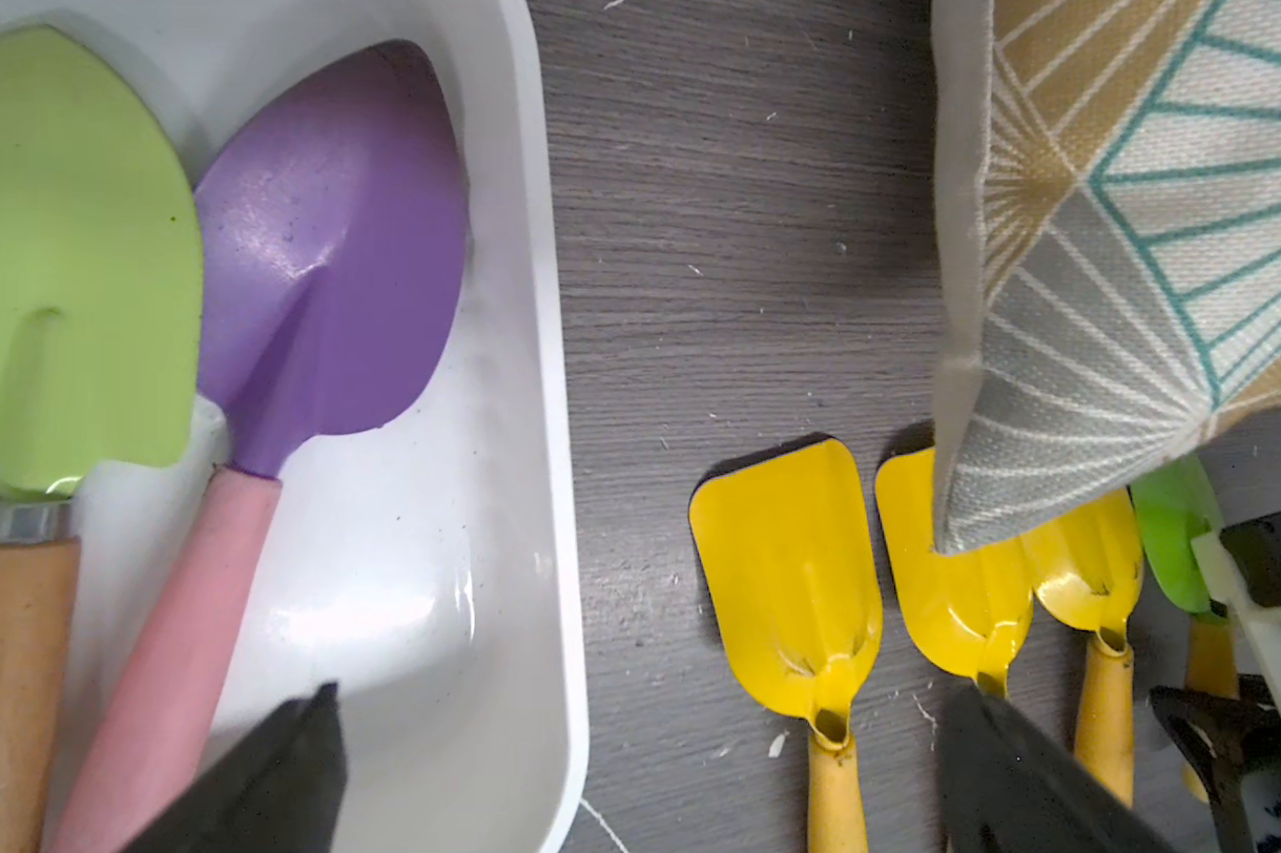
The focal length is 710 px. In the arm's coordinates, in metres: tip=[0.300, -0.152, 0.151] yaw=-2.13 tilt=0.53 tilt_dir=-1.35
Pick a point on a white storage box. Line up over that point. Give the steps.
White storage box: at (542, 258)
Where the gripper would land: (459, 474)
Error right in the picture ≈ 0.010 m
Error up in the picture ≈ 0.062 m
Picture right, in the arm's axes = (cos(yaw), sin(yaw)) = (cos(-2.13), sin(-2.13)) = (-0.531, -0.848)
Picture up, in the arm's axes = (-sin(yaw), cos(yaw)) = (0.848, -0.531)
Move = error right × picture right + error up × picture up = 0.010 × (-0.531, -0.848) + 0.062 × (0.848, -0.531) = (0.047, -0.041) m
Target = tip + move = (0.300, -0.152) + (0.047, -0.041) = (0.347, -0.193) m
Length of the move = √(0.047² + (-0.041)²) = 0.062 m
Lined up before moving (within 0.02 m)? 0.062 ≥ 0.02, so no
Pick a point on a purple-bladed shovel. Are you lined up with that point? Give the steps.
Purple-bladed shovel: at (332, 248)
Where the gripper would land: (459, 474)
Error right in the picture ≈ -0.034 m
Error up in the picture ≈ 0.065 m
Picture right, in the arm's axes = (cos(yaw), sin(yaw)) = (cos(-2.13), sin(-2.13)) = (-0.531, -0.848)
Picture up, in the arm's axes = (-sin(yaw), cos(yaw)) = (0.848, -0.531)
Move = error right × picture right + error up × picture up = -0.034 × (-0.531, -0.848) + 0.065 × (0.848, -0.531) = (0.073, -0.006) m
Target = tip + move = (0.300, -0.152) + (0.073, -0.006) = (0.373, -0.158) m
Length of the move = √(0.073² + (-0.006)²) = 0.073 m
Lined up (within 0.02 m)? 0.073 ≥ 0.02, so no
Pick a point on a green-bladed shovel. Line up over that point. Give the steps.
Green-bladed shovel: at (1173, 532)
Where the gripper would land: (459, 474)
Error right in the picture ≈ 0.319 m
Error up in the picture ≈ -0.055 m
Picture right, in the arm's axes = (cos(yaw), sin(yaw)) = (cos(-2.13), sin(-2.13)) = (-0.531, -0.848)
Picture up, in the arm's axes = (-sin(yaw), cos(yaw)) = (0.848, -0.531)
Move = error right × picture right + error up × picture up = 0.319 × (-0.531, -0.848) + (-0.055) × (0.848, -0.531) = (-0.216, -0.241) m
Target = tip + move = (0.300, -0.152) + (-0.216, -0.241) = (0.084, -0.393) m
Length of the move = √((-0.216)² + (-0.241)²) = 0.324 m
Lined up before moving (within 0.02 m)? 0.324 ≥ 0.02, so no
